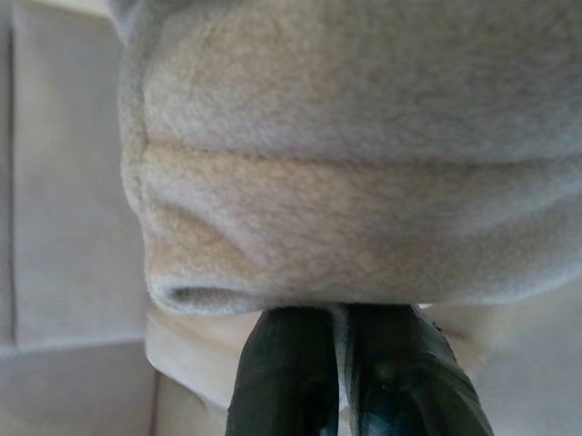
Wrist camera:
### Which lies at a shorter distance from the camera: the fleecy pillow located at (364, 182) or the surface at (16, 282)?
The fleecy pillow located at (364, 182)

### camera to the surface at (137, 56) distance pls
6.6 cm

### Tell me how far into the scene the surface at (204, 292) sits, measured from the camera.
6.6 cm

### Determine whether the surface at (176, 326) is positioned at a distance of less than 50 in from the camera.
Yes

